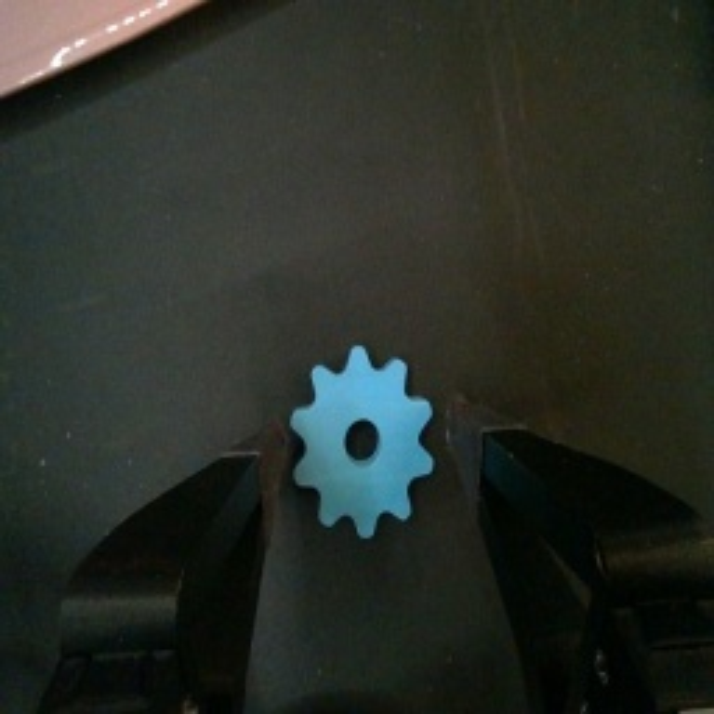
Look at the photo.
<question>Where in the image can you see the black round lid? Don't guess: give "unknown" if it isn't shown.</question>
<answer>unknown</answer>
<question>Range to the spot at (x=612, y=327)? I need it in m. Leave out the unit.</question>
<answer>0.153</answer>
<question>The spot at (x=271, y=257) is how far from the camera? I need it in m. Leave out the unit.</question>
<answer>0.148</answer>
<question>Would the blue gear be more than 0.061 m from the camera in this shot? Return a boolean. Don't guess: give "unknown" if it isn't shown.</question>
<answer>true</answer>
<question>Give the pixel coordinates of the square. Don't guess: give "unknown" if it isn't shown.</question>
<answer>unknown</answer>
